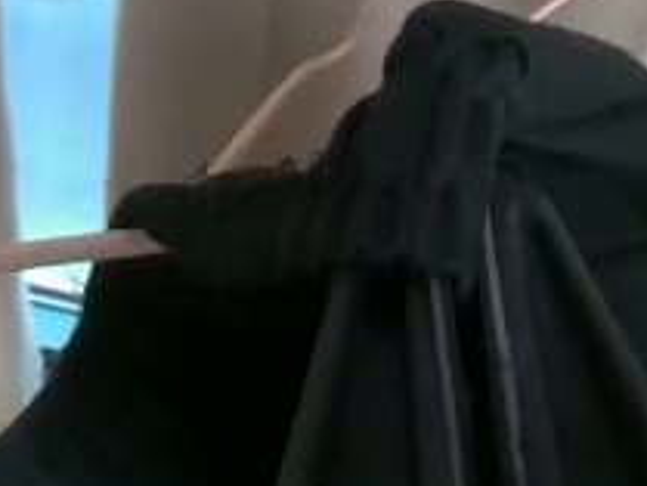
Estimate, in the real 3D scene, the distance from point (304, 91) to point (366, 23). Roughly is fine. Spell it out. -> Four inches
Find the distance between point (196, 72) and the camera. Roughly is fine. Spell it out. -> Thirty inches
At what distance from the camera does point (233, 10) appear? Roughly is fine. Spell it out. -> Twenty-nine inches
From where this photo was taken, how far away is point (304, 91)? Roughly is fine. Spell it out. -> Twenty-nine inches
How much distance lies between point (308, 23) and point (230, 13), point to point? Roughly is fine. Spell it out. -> Three inches
